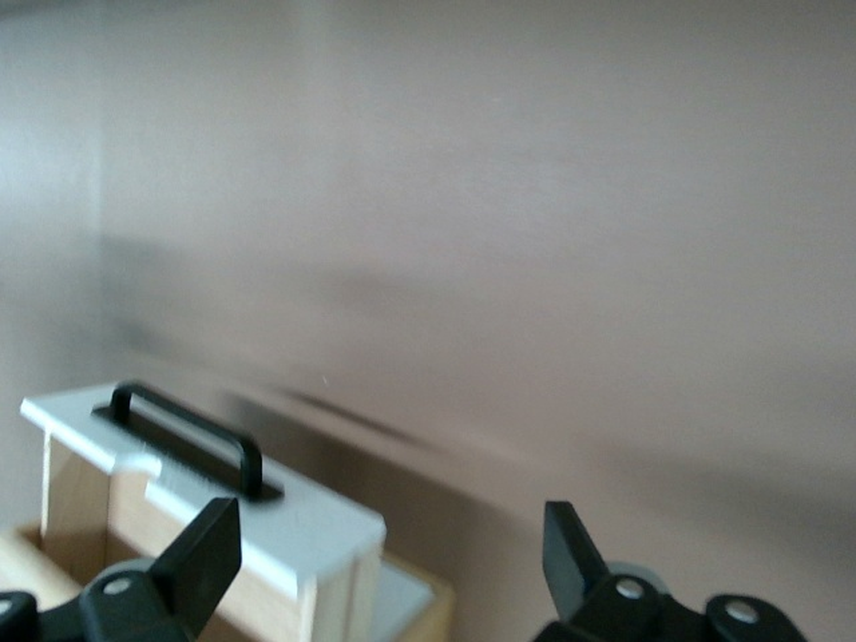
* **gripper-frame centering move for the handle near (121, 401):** Left by 235 mm, down by 32 mm
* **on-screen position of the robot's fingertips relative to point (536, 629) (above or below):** Above
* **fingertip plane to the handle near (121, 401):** 246 mm
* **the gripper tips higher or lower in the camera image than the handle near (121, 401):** Lower
